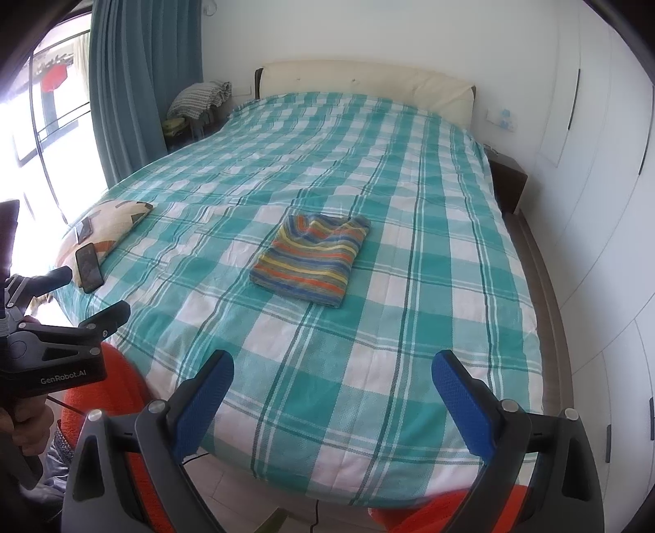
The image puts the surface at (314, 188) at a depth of 75cm.
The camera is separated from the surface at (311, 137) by 126cm.
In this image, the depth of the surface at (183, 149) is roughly 127cm.
